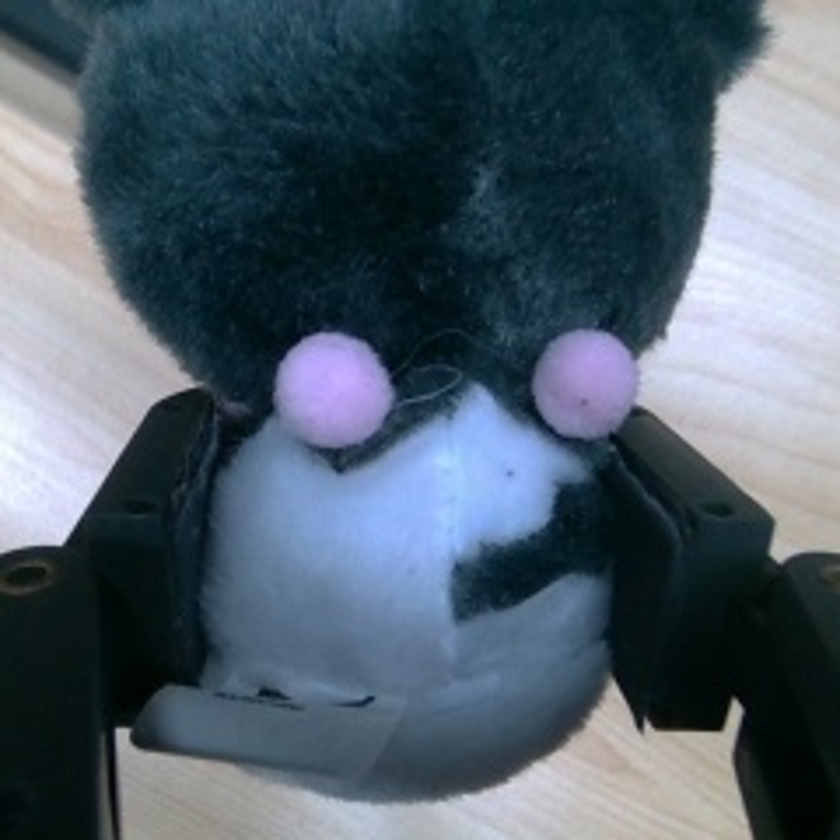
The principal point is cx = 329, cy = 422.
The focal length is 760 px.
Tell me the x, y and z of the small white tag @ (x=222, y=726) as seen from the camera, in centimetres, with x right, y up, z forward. (-1.1, -3.0, 7.4)
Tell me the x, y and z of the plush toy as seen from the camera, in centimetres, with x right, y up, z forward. (0.6, 2.3, 7.0)
